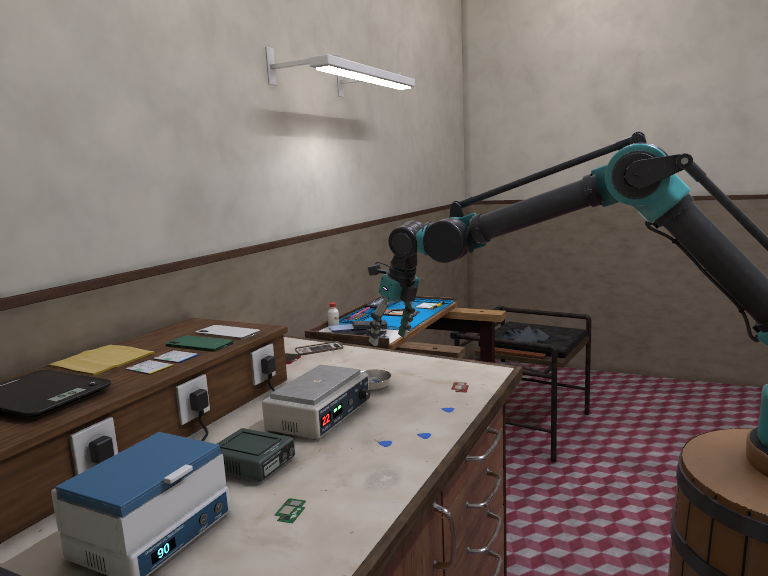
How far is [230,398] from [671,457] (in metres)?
2.08

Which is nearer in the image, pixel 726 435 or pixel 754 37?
pixel 726 435

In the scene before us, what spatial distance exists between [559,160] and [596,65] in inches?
21.99

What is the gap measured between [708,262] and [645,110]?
8.521ft

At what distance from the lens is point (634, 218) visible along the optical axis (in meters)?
3.41

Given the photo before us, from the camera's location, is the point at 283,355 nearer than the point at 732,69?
Yes

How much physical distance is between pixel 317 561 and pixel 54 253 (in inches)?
36.94

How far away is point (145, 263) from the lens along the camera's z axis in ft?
5.08

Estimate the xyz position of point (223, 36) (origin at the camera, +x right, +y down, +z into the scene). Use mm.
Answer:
(-486, -761, 1772)

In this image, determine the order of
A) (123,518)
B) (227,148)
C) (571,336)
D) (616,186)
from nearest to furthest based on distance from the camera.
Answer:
(123,518) < (616,186) < (227,148) < (571,336)

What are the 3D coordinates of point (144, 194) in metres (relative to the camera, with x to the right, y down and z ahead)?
(-0.628, -0.245, 1.536)

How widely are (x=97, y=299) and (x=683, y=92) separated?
3117 millimetres

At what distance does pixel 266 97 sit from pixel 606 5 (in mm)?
2289

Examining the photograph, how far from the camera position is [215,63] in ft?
5.73

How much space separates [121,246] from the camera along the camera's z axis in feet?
4.86

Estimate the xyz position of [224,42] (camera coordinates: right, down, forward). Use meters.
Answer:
(-0.484, -0.745, 1.777)

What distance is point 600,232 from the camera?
11.521 feet

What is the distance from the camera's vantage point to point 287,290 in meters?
2.11

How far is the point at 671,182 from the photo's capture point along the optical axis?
3.387 feet

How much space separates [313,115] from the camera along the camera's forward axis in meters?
2.22

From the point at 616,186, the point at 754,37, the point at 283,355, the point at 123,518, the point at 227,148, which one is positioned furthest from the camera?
the point at 754,37

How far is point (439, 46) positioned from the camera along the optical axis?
3.33 metres

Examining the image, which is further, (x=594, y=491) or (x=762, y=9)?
(x=762, y=9)
